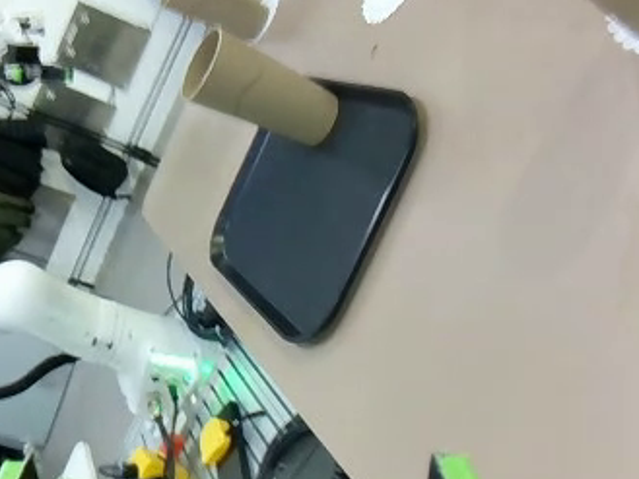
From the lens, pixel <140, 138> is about 4.498 meters away.
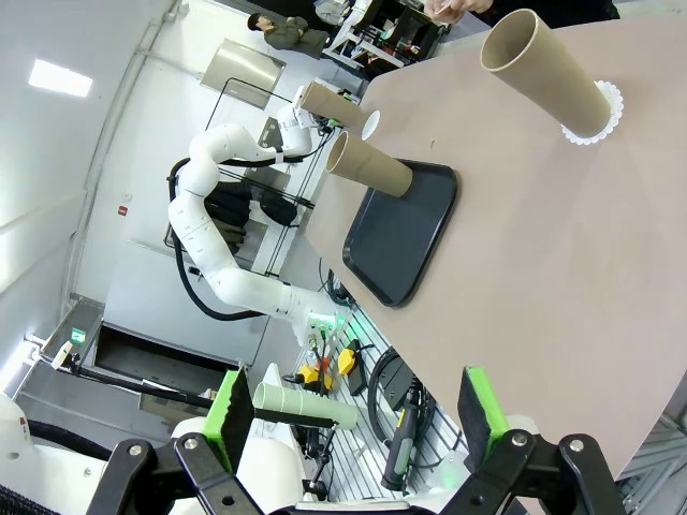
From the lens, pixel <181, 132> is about 3.938 meters away.
